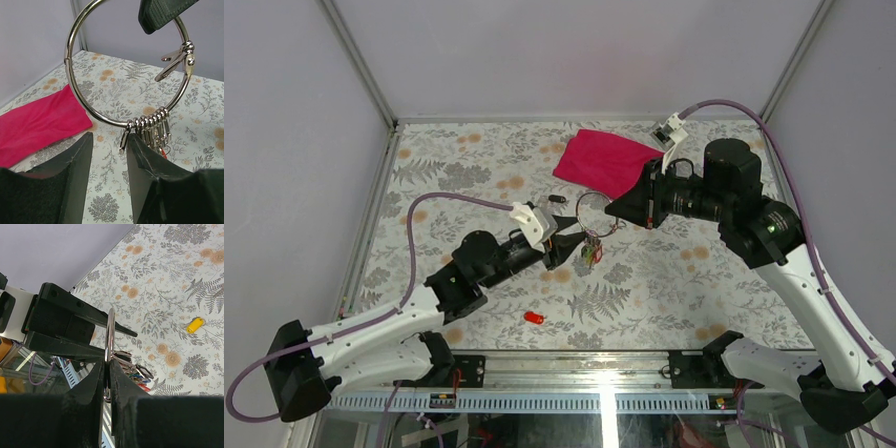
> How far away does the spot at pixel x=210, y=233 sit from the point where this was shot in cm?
54.7
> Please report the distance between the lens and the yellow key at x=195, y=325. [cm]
47.4
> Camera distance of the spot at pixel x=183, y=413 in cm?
3.2
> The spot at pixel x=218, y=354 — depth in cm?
43.0
